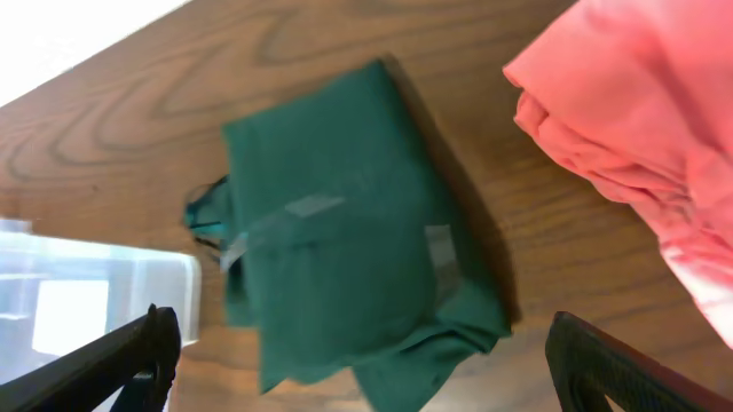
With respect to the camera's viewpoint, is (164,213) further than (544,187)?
Yes

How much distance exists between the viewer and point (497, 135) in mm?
199

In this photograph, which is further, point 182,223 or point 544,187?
point 182,223

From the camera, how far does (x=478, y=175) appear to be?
20.1 cm

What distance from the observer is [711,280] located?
14.3 centimetres

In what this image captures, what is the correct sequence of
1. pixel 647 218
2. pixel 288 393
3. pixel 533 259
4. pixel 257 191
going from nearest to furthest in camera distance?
1. pixel 647 218
2. pixel 533 259
3. pixel 257 191
4. pixel 288 393

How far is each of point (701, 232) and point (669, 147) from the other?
0.116ft

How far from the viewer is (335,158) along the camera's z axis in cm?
20.2

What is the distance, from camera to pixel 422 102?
0.730 feet

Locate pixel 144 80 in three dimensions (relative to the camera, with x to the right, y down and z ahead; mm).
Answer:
(-216, -123, 365)

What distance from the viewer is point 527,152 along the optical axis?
19.1 cm

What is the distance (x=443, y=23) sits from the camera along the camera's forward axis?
222 mm

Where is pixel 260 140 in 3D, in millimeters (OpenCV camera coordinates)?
(-61, -38, 221)

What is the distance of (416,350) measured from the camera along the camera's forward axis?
0.617 feet

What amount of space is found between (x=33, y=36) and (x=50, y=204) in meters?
0.18

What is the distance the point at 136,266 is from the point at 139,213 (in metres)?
0.05

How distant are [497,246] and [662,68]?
100 mm

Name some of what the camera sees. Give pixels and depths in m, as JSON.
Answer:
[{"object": "pink garment", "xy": [641, 136], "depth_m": 0.140}, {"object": "green garment", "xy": [344, 262], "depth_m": 0.179}]
